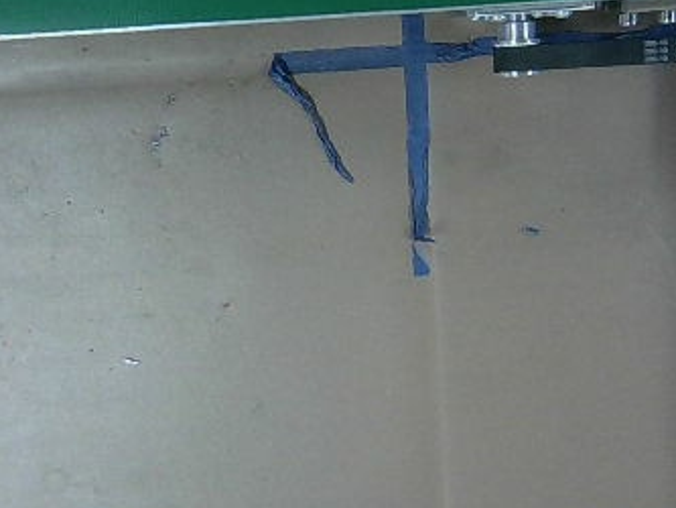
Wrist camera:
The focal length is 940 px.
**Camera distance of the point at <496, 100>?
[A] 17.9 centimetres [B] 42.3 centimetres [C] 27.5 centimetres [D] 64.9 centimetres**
B

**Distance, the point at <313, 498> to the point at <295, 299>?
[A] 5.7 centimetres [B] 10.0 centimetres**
B

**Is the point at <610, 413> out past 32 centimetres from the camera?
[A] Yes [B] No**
A

